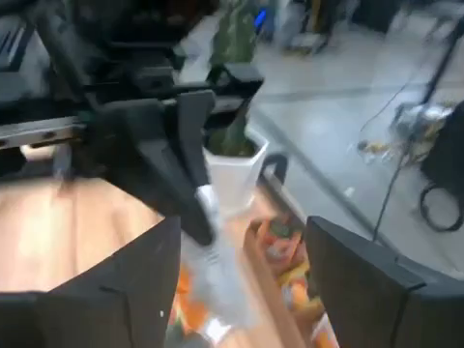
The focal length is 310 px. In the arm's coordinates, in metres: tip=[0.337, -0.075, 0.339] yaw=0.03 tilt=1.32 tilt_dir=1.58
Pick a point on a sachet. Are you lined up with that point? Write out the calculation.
Sachet: pixel (212, 246)
Where the gripper would land if lowered straight down: below the image
Error right in the image ≈ -0.010 m
Error up in the image ≈ 0.030 m
Image right, in the arm's axes = (cos(yaw), sin(yaw)) = (cos(0.03), sin(0.03)) = (1.000, 0.030)
Image up, in the arm's axes = (-sin(yaw), cos(yaw)) = (-0.030, 1.000)
Move = error right · image right + error up · image up = -0.010 · (1.000, 0.030) + 0.030 · (-0.030, 1.000) = (-0.011, 0.030) m
Target = tip + move = (0.337, -0.075) + (-0.011, 0.030) = (0.326, -0.045) m
Length of the move = √((-0.011)² + 0.030²) = 0.032 m
Lined up (within 0.02 m)? 0.032 ≥ 0.02, so no
